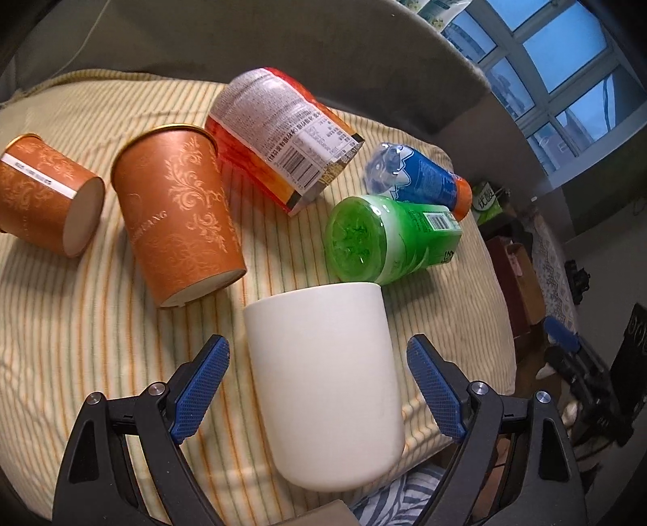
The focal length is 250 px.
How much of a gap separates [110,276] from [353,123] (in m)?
0.323

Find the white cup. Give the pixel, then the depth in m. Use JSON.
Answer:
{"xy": [325, 379], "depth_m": 0.088}

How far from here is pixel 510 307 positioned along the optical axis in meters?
0.575

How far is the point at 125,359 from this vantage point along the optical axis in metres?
0.104

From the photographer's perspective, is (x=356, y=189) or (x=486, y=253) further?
(x=486, y=253)

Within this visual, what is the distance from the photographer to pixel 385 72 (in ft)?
0.943

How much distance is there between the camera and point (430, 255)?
0.186 metres

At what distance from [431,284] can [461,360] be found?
3.63 inches

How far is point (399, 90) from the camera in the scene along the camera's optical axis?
1.059ft

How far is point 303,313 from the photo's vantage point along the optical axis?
0.094 meters

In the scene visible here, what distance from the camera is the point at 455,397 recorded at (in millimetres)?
66

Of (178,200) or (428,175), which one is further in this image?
(428,175)

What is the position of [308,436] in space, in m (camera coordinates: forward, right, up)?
(0.083, -0.004, -0.067)

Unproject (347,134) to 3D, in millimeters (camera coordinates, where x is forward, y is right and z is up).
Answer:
(142, 18, 86)

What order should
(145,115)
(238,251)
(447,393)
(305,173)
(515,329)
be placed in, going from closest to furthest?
(447,393)
(238,251)
(305,173)
(145,115)
(515,329)

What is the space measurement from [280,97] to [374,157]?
133 millimetres

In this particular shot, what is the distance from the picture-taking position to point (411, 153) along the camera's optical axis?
8.07 inches

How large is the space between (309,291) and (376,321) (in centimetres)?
3.3
